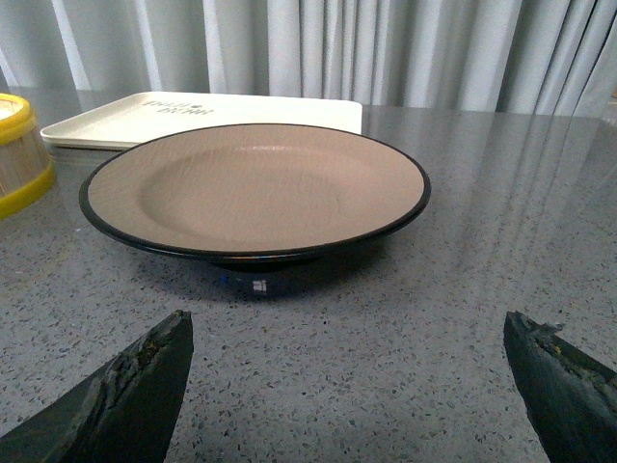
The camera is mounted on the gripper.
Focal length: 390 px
Estimate the distance from the camera to the plate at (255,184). Measure in m. Looks like 0.310 m.
need to line the fingers up with the plate, which way, left or right? It's left for the plate.
